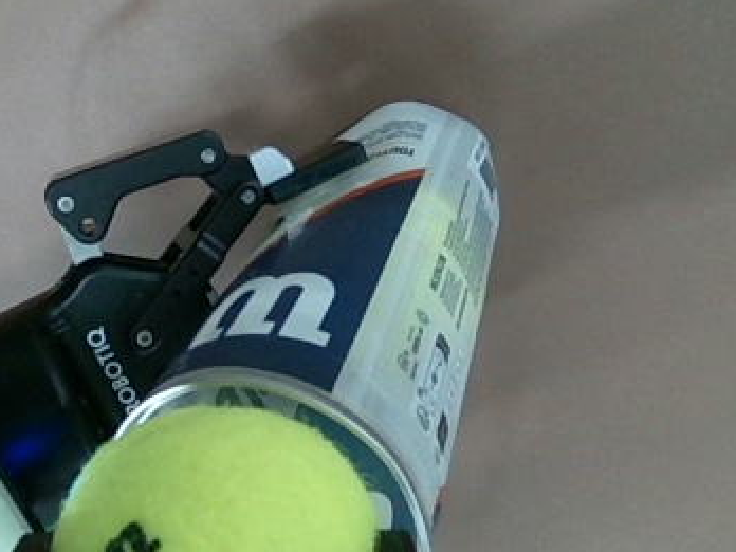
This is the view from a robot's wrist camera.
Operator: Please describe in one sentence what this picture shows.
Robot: The picture shows a yellow-green tennis ball in front of a can with a dark blue and white label, which is grasped by a black robotic gripper against a plain brownish-grey surface.
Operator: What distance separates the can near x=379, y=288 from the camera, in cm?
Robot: 19.2 cm from the camera.
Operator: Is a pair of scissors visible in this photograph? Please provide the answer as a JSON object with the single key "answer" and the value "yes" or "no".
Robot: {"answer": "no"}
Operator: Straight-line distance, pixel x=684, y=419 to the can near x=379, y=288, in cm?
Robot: 24.6 cm
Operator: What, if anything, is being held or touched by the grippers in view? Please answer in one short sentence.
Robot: A black gripper on the left is grasping a cylindrical can, and a yellow-green tennis ball sits between the dark fingertips at the bottom edge.
